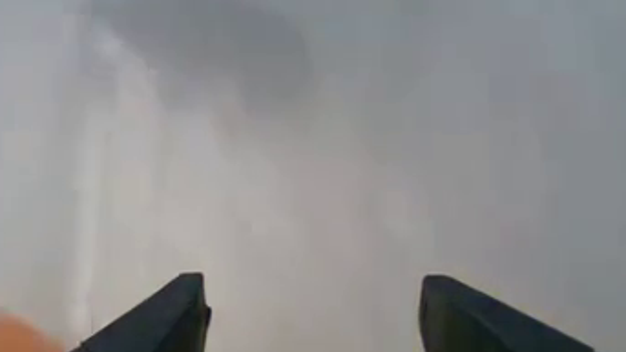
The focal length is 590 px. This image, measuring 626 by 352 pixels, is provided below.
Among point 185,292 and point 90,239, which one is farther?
point 90,239

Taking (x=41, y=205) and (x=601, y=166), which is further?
(x=601, y=166)

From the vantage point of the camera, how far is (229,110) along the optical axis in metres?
0.324

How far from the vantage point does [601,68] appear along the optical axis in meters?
0.351

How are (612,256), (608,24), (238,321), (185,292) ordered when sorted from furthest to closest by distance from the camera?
1. (608,24)
2. (612,256)
3. (238,321)
4. (185,292)

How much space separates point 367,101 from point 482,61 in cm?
7.0

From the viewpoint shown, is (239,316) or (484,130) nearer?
(239,316)

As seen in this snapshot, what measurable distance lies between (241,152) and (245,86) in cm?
3.9

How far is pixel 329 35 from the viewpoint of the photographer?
1.131ft

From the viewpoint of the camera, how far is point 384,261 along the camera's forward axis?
305 millimetres

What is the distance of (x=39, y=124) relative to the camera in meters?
0.313

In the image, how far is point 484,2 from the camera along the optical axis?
35.9cm

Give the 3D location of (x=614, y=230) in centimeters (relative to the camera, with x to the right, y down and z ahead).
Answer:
(15.3, 2.9, 32.1)

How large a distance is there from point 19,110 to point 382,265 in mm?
215

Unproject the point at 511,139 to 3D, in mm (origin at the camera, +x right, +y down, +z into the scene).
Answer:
(105, -19, 333)

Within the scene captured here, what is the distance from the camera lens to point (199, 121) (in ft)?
1.053

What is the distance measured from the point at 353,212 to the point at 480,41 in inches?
4.98

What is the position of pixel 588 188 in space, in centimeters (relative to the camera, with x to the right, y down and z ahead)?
(14.3, 0.7, 32.7)

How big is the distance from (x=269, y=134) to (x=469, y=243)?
0.390 feet

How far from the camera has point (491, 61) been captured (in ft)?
1.139

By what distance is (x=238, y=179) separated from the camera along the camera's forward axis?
1.025 feet

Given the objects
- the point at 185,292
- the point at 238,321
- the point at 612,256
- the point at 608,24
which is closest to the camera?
the point at 185,292

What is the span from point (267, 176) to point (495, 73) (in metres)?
0.140
